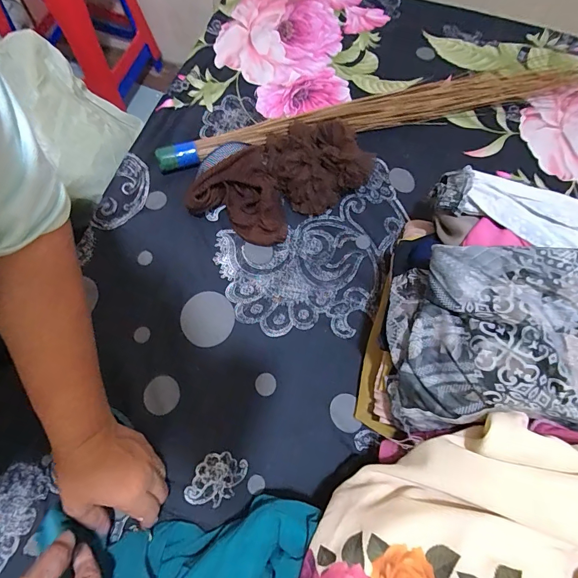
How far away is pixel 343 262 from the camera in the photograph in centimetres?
56.6

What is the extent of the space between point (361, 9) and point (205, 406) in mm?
800

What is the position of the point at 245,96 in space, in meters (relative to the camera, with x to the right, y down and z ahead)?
(-0.078, -0.348, 0.671)

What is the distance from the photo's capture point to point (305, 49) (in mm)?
705

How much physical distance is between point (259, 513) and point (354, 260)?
342mm

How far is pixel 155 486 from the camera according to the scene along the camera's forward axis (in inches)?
15.94

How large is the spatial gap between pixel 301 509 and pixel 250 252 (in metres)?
0.326

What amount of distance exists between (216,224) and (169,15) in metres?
1.240

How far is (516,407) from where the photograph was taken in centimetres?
32.7

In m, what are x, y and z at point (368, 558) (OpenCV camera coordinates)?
(0.062, 0.208, 0.312)

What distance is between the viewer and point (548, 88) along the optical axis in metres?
0.682

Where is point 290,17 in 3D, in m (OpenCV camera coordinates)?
(0.003, -0.539, 0.731)

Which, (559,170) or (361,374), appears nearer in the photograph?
(361,374)

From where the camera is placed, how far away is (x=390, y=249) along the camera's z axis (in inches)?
22.91

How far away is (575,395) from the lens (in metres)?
0.311

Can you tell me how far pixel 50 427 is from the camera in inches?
13.75

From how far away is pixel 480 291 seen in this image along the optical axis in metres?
0.331

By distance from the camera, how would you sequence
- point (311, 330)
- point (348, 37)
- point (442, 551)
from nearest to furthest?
1. point (442, 551)
2. point (311, 330)
3. point (348, 37)

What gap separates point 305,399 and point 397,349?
158 mm

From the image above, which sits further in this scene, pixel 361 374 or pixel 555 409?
pixel 361 374

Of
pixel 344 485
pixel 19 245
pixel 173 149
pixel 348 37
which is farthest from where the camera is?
pixel 348 37

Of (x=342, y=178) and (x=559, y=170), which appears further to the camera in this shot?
(x=559, y=170)

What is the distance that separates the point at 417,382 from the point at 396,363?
3.6cm
